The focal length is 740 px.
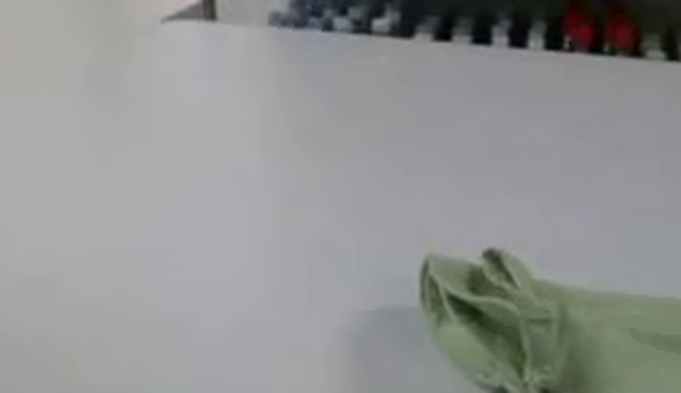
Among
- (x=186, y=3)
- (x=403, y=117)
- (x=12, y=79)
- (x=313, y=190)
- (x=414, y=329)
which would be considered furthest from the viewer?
(x=186, y=3)

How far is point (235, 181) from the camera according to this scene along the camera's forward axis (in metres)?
0.37

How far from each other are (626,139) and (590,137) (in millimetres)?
21

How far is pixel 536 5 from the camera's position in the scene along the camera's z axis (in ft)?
4.96

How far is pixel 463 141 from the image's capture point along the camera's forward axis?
0.41 meters

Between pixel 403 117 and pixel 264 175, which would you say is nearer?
pixel 264 175

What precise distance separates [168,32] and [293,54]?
111mm

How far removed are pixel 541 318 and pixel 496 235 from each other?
72 mm

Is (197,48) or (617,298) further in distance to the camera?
(197,48)

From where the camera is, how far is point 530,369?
0.24m

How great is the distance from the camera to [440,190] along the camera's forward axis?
0.36m

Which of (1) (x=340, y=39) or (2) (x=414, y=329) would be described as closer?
(2) (x=414, y=329)

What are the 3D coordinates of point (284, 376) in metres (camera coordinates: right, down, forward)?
(-0.017, 0.059, 0.247)

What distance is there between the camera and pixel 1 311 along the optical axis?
0.947ft

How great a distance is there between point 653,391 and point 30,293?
230 mm

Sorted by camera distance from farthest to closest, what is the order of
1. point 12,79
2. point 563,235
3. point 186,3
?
point 186,3 > point 12,79 > point 563,235

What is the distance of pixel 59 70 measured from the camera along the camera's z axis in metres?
0.52

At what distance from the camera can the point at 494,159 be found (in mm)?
386

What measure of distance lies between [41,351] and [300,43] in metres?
0.35

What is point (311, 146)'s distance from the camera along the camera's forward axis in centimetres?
40.6

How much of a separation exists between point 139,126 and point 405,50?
8.09 inches

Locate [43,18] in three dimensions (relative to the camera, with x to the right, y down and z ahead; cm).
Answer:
(-22.3, -13.6, 62.7)

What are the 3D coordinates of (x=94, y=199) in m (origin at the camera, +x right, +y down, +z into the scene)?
(-0.108, 0.002, 0.360)
